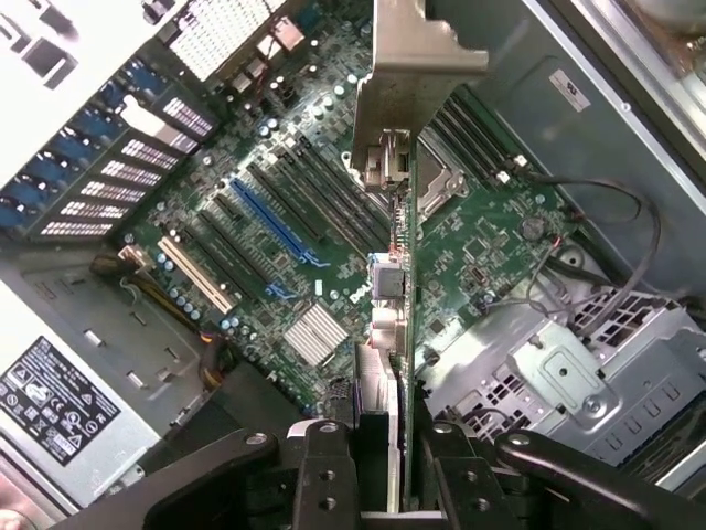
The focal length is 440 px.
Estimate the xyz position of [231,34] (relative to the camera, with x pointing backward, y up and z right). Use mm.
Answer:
(-322, 176, -90)

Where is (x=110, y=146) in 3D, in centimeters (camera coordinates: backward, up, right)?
(-28.0, 8.1, -15.7)

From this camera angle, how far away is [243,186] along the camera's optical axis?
382 mm

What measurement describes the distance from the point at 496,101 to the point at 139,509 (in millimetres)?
379

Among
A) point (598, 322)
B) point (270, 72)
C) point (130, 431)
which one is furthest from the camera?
point (270, 72)

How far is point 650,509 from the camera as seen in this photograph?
7.6 cm

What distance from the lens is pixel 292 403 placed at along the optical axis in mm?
402

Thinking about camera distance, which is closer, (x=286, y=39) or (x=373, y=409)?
(x=373, y=409)

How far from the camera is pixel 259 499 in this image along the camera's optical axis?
9.7 cm

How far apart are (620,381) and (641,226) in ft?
0.387

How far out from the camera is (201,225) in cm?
39.1

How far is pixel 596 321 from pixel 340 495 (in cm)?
30.5

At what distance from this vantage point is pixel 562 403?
12.84 inches

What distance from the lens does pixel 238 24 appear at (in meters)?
0.318

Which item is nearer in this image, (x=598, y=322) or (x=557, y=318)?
(x=598, y=322)

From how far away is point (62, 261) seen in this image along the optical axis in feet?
1.031

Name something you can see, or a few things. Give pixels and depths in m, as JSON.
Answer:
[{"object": "gpu", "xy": [392, 282], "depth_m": 0.132}]

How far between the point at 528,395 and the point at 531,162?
0.204 m
